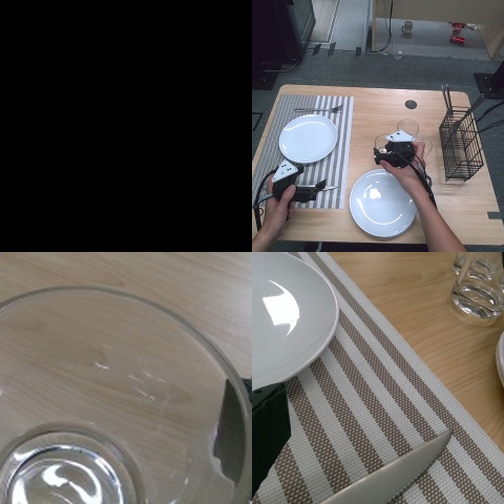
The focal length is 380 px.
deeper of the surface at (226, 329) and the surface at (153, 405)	the surface at (226, 329)
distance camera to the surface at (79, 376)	5 inches
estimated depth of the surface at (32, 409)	5 inches
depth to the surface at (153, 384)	4 inches
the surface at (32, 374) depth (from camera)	4 inches
